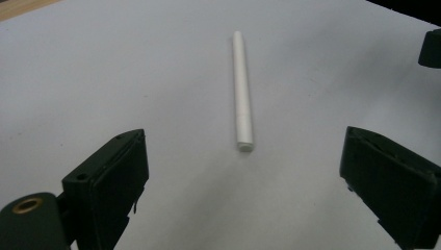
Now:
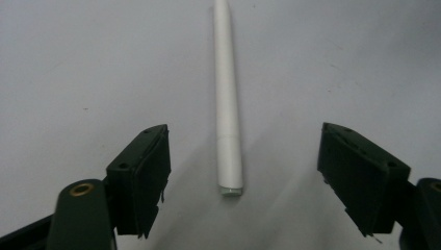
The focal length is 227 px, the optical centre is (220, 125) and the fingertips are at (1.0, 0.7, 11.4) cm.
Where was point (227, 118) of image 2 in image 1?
[242, 104]
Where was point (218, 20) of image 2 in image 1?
[236, 46]
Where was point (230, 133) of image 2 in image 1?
[245, 112]
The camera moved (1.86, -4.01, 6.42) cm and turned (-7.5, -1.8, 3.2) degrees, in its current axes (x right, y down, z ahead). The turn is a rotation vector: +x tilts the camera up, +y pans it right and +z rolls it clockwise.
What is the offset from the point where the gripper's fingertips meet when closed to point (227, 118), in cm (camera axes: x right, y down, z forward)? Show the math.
In image 1: (242, 104)
Lens distortion: small
Without the rotation = (242, 104) rotated by (7.5, 1.8, -3.2) degrees = (248, 72)
Parallax in y = 72 − 118 = -46 px
Pixels from centre = 72 − 125 = -53 px
Depth = (focal length × move down − pixels from centre × move ahead) / parallax = (227 × (-4.01) − (-53) × 6.42) / (-46) = (-910.27 − (-340.26)) / (-46) = -570.01 / (-46) = 12.4 cm
Right of the camera = (x − centre x) × depth / focal length = (227 − 220) × 12.4 / 227 = 0.4 cm
Down from the camera = (y − centre y) × depth / focal length = (118 − 125) × 12.4 / 227 = -0.4 cm
From the fingertips = (right, down, depth) − fingertips = (0.4, -0.4, 12.4) − (1.0, 0.7, 11.4) = (-0.6, -1.1, 1.0) cm
Between the fingers? maybe
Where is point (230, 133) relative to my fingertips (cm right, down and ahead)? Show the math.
In image 1: (245, 112)
Lens distortion: small
Without the rotation = (245, 112) rotated by (7.5, 1.8, -3.2) degrees = (251, 80)
Parallax in y = 80 − 133 = -53 px
Pixels from centre = 80 − 125 = -45 px
Depth = (focal length × move down − pixels from centre × move ahead) / parallax = (227 × (-4.01) − (-45) × 6.42) / (-53) = (-910.27 − (-288.9)) / (-53) = -621.37 / (-53) = 11.7 cm
Right of the camera = (x − centre x) × depth / focal length = (230 − 220) × 11.7 / 227 = 0.5 cm
Down from the camera = (y − centre y) × depth / focal length = (133 − 125) × 11.7 / 227 = 0.4 cm
From the fingertips = (right, down, depth) − fingertips = (0.5, 0.4, 11.7) − (1.0, 0.7, 11.4) = (-0.5, -0.3, 0.3) cm
Between the fingers? yes
